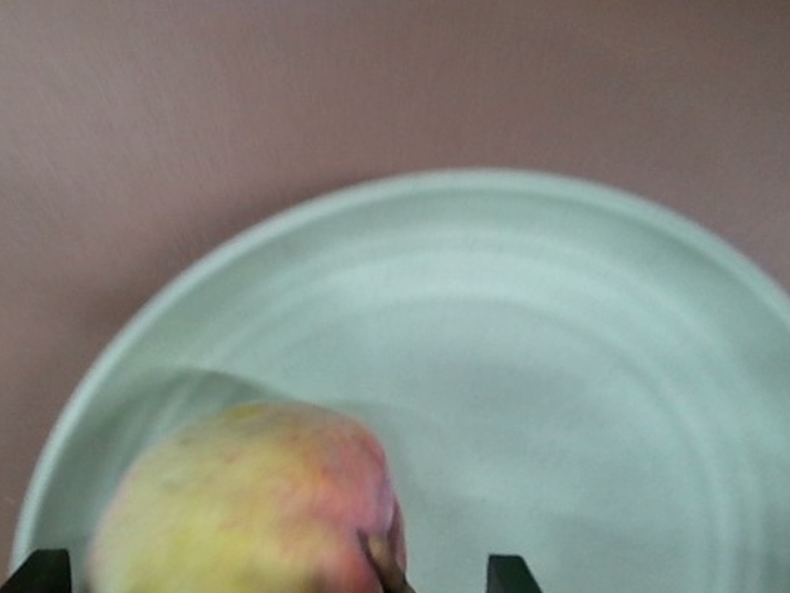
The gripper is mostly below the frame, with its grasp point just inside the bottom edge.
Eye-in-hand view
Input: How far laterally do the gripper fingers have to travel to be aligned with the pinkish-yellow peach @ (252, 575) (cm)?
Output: left 0.5 cm
